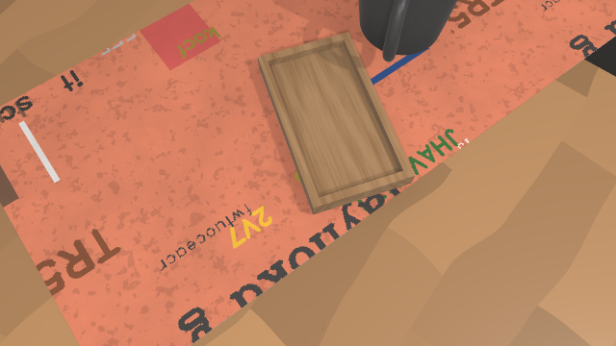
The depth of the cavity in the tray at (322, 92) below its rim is 8 mm.
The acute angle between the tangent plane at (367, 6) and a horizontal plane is 85°.
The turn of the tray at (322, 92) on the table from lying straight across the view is 71°.
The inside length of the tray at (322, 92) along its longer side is 128 mm.
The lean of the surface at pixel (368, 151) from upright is 90°.
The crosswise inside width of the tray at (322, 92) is 67 mm.
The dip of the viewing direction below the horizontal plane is 66°.
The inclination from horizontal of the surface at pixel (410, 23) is 86°.
